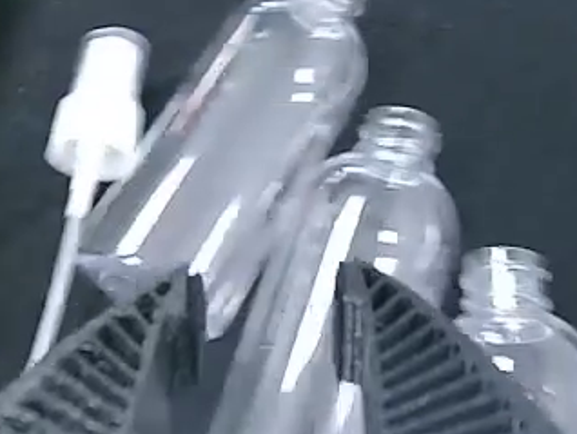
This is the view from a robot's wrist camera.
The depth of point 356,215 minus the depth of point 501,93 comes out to -4.8 cm.
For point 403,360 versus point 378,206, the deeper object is point 378,206.
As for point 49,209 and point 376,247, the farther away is point 49,209.
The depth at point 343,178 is 19.6 cm.
